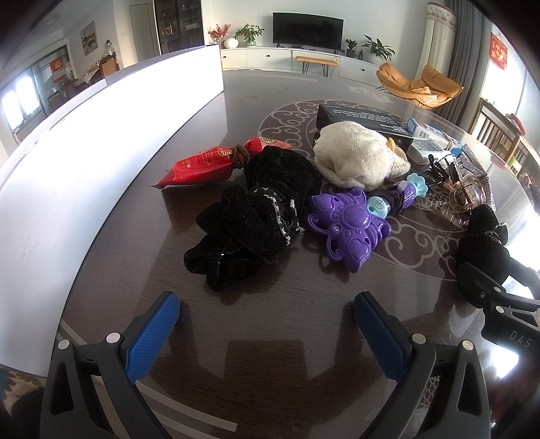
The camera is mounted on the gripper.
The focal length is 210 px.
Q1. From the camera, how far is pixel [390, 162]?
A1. ~140 mm.

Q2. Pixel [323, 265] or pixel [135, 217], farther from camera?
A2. Pixel [135, 217].

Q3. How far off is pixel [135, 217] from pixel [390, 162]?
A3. ~220 mm.

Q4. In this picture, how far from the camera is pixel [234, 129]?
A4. ~232 mm.

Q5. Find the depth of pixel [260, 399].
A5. ~83 mm.

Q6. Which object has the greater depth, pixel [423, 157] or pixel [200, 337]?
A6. Pixel [423, 157].

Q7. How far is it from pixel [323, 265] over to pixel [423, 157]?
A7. ~198 mm.

